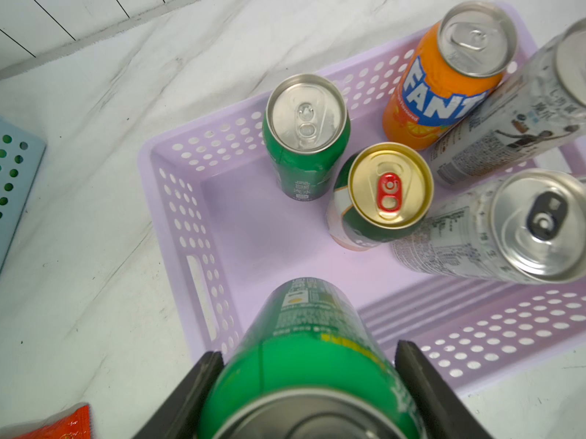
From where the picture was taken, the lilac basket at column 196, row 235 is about 22.7 centimetres away.
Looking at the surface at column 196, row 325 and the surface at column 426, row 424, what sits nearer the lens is the surface at column 426, row 424.
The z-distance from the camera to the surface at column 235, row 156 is 26.2 centimetres.
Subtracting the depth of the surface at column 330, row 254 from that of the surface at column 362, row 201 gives -10.5 centimetres.
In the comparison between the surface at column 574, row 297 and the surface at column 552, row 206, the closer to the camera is the surface at column 552, row 206.
